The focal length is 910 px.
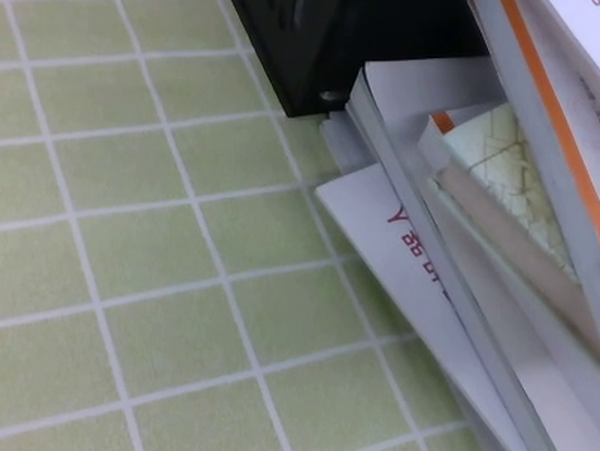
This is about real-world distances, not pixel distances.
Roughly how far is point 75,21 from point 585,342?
0.865ft

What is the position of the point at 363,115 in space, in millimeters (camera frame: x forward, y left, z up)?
(381, -27, 46)

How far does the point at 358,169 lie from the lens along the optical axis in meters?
0.397

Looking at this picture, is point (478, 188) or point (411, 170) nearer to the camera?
point (478, 188)

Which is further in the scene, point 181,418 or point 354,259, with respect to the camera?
point 354,259

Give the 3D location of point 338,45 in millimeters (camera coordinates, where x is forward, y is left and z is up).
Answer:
(382, -16, 75)

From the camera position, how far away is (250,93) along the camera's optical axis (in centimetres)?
41.7

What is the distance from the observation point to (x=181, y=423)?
314mm

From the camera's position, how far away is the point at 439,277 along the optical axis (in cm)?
34.3

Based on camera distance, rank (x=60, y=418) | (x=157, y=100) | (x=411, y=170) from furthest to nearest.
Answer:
1. (x=157, y=100)
2. (x=411, y=170)
3. (x=60, y=418)

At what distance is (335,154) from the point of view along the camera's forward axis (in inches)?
15.96

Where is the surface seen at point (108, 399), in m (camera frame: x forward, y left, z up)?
(0.312, 0.065, -0.060)

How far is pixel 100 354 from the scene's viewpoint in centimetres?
32.2

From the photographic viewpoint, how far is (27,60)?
0.397 meters

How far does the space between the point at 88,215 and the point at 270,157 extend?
84 mm

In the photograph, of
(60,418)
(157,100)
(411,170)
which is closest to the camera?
(60,418)

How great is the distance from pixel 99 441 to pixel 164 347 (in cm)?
4.2

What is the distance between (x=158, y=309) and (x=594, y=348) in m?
0.156

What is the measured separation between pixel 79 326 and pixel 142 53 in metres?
0.144

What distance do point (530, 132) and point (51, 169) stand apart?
0.185 meters

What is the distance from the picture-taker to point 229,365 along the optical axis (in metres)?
0.331

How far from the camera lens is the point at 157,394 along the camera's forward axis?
1.043ft

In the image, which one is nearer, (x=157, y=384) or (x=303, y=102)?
(x=157, y=384)
